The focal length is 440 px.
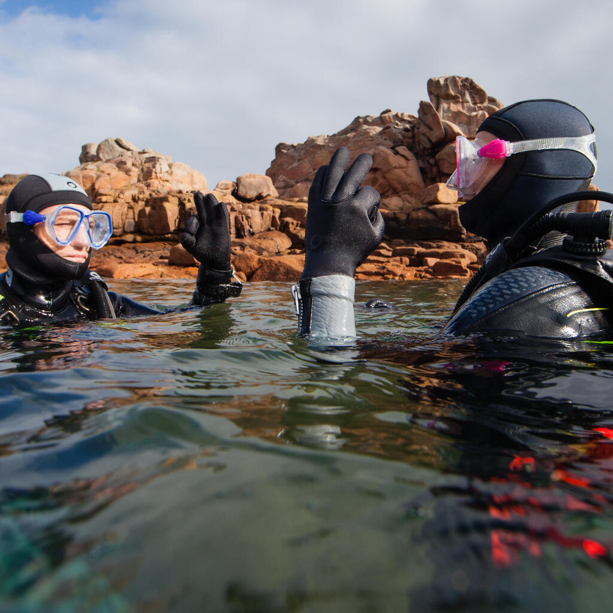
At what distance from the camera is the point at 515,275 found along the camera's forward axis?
2.00m

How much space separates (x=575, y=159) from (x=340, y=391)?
1.95 metres

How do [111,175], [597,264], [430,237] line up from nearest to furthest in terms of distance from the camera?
1. [597,264]
2. [430,237]
3. [111,175]

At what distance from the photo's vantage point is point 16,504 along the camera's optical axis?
0.80 metres

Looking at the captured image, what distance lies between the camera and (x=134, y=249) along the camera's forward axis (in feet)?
58.0

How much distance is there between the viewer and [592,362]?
1.82 m

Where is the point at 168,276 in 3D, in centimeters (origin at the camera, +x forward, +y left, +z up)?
(1341, 417, 90)

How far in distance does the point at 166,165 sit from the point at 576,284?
25.3 metres

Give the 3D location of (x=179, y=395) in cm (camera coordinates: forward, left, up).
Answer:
(145, 41, -29)

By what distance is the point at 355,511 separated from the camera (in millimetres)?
766

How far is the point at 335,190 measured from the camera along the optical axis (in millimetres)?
2193

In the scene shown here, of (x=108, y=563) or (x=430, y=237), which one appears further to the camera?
(x=430, y=237)

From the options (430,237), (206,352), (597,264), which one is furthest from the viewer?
(430,237)

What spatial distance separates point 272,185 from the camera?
2184 cm

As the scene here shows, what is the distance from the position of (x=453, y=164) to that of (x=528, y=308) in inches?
845

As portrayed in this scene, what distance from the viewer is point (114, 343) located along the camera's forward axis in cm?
259

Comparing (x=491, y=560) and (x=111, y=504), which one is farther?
(x=111, y=504)

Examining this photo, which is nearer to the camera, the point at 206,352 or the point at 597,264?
the point at 597,264

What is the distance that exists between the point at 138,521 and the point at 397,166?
24.1 metres

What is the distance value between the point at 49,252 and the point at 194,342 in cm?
158

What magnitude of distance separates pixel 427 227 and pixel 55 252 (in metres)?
16.3

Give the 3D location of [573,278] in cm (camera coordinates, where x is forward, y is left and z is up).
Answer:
(196, -118, 12)

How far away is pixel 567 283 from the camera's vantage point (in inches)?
76.3
